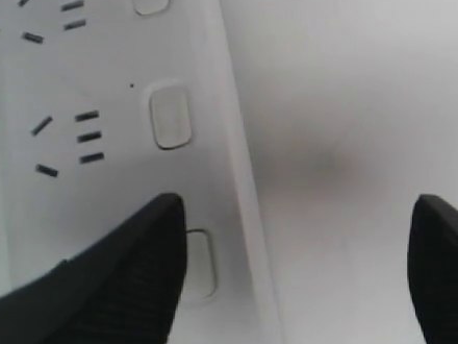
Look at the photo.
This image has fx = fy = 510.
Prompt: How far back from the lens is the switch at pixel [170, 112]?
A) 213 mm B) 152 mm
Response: B

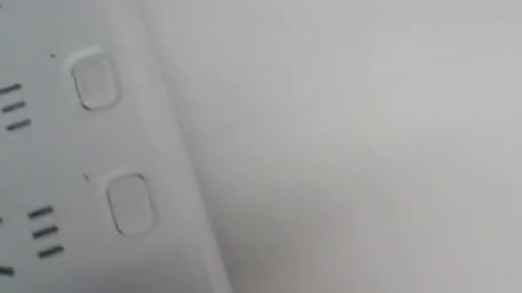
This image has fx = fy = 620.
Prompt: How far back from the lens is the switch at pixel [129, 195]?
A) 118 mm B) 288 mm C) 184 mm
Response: C

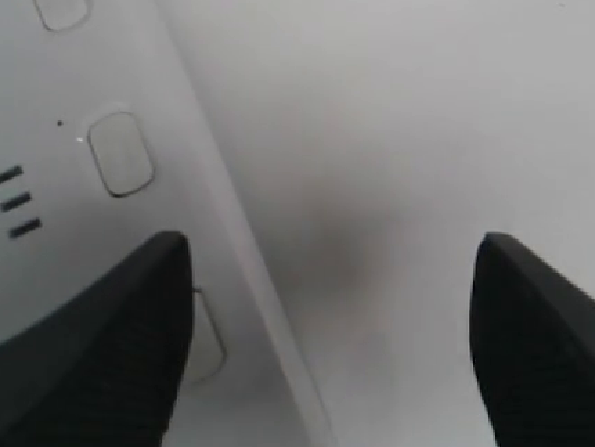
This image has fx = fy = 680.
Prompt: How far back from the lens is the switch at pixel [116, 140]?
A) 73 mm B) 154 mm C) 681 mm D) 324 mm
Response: B

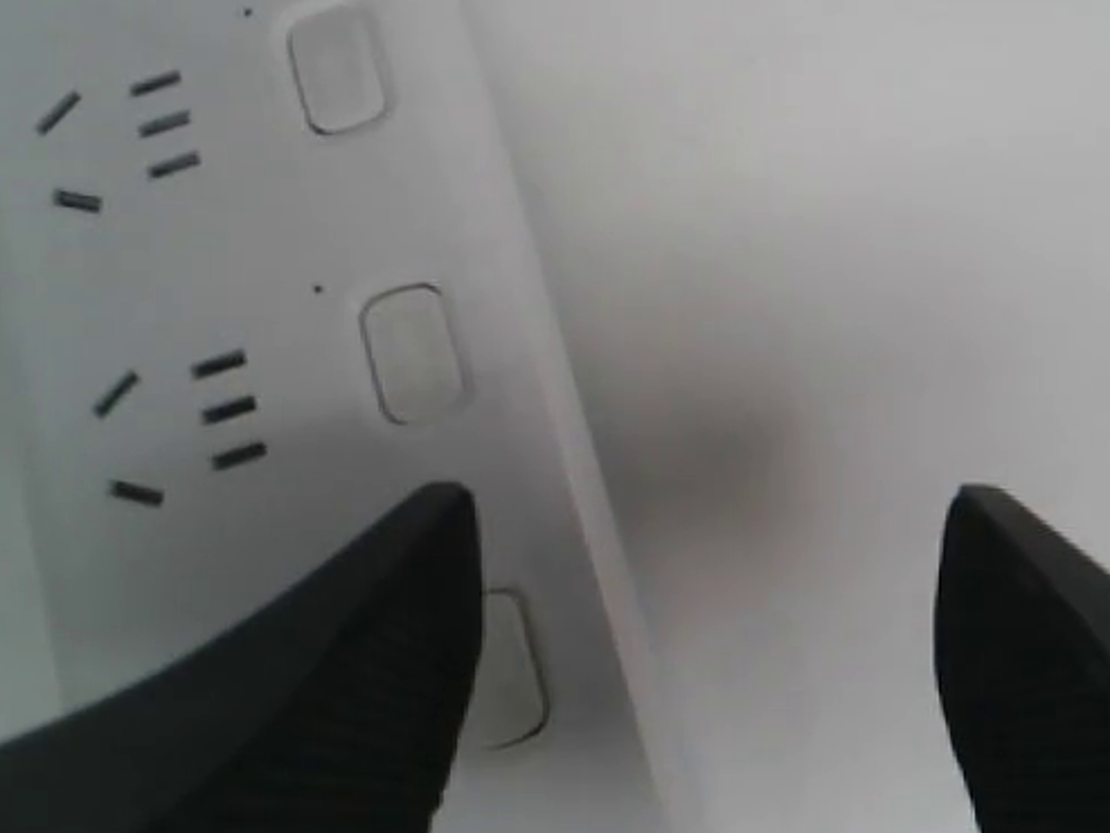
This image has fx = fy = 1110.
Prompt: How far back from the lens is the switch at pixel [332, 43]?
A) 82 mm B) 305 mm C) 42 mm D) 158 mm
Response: D

